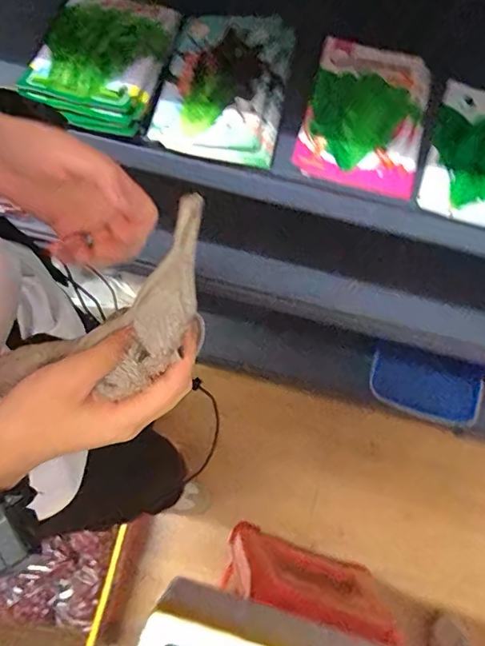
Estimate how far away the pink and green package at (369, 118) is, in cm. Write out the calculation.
Endpoints: (383, 49), (349, 187)
Physical size ≈ 16.6 cm
Size in pixels = √((383 − 349)² + (187 − 49)²) = 142 px
Focal length ≈ 490 px
Distance = focal length × physical size / size in pixels = 490 × 16.6 / 142 = 57.3 cm
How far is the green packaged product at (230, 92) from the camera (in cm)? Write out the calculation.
Endpoints: (238, 16), (209, 160)
Physical size ≈ 17.2 cm
Size in pixels = √((238 − 209)² + (160 − 16)²) = 147 px
Distance = focal length × physical size / size in pixels = 490 × 17.2 / 147 = 57.3 cm
